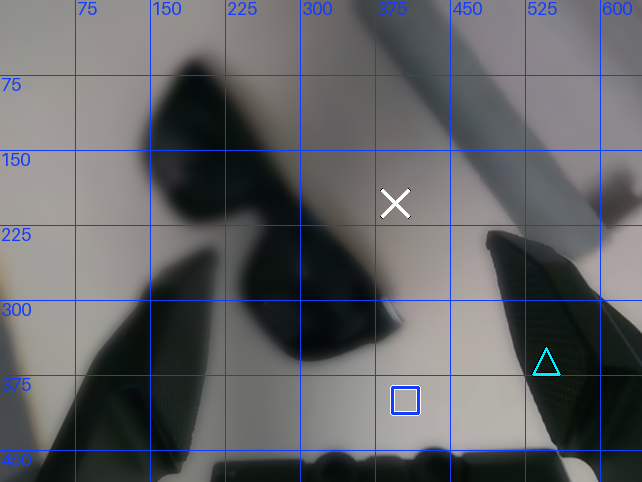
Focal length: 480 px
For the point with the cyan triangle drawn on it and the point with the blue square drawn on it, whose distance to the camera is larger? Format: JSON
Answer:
{"estimate": "point with the blue square drawn on it"}
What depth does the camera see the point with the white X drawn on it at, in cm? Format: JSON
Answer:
{"estimate_cm": 22.3}
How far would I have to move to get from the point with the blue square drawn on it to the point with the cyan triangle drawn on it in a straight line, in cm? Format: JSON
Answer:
{"estimate_cm": 12.4}
